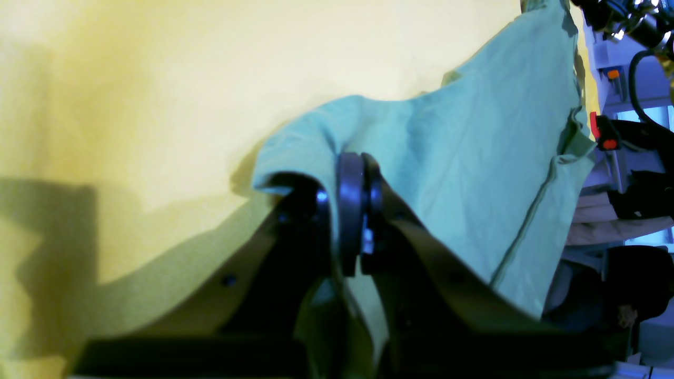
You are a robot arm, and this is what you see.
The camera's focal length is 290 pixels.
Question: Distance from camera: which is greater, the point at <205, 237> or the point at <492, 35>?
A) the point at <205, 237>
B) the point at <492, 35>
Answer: B

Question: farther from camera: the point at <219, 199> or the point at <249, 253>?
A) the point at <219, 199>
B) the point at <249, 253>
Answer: A

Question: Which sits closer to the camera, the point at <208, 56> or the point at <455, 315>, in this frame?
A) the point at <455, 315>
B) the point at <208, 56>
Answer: A

